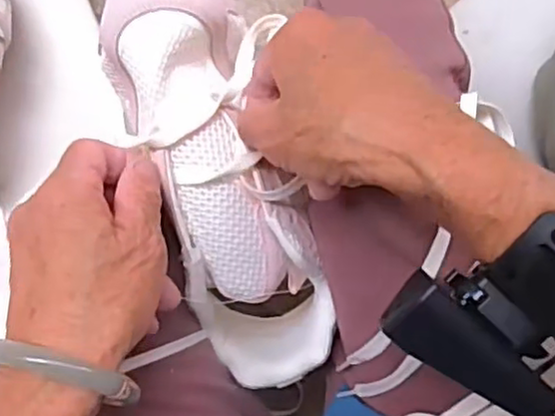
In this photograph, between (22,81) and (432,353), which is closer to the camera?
(432,353)

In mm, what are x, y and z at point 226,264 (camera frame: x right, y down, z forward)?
(-27, 29, 351)

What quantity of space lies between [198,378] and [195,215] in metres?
0.087

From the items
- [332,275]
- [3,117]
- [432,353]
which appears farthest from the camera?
[3,117]

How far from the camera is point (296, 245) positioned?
13.73 inches

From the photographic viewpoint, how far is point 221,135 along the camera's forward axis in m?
0.342

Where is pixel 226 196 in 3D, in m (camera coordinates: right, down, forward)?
(-0.026, -0.006, 0.344)

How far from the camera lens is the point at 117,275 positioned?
0.917ft

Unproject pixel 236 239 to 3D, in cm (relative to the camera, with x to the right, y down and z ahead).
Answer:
(-2.1, 1.6, 35.0)

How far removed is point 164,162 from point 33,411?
0.135 m

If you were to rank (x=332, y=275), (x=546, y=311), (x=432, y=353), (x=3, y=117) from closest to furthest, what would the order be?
1. (x=546, y=311)
2. (x=432, y=353)
3. (x=332, y=275)
4. (x=3, y=117)

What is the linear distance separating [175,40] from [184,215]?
0.087 m

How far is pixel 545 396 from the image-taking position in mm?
261

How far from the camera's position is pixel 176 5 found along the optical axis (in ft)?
1.090

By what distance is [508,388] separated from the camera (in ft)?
0.851

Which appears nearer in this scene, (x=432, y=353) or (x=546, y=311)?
(x=546, y=311)

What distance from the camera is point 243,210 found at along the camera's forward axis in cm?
34.8

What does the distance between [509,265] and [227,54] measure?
0.661 feet

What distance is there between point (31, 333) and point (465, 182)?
0.175m

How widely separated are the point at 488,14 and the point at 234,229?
1.490ft

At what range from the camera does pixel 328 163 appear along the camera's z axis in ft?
0.856

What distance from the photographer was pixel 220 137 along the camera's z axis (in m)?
0.342

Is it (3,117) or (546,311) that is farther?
(3,117)
